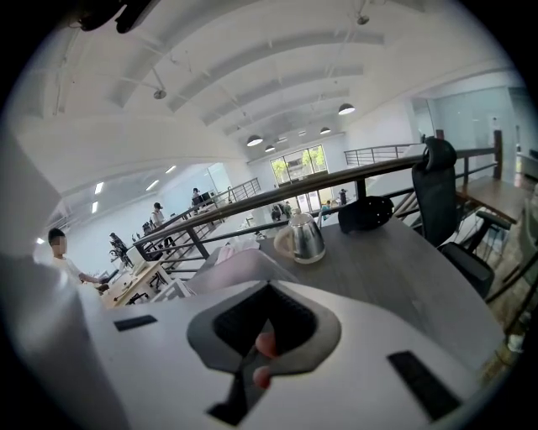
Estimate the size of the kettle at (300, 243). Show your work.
Real size ≈ 18.3 cm
Endpoints: (289, 258), (316, 224)
Size in pixels = √((316 − 289)² + (258 − 224)²) = 43 px
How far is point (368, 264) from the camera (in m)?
0.378
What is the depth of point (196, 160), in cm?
331.9
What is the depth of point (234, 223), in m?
4.371
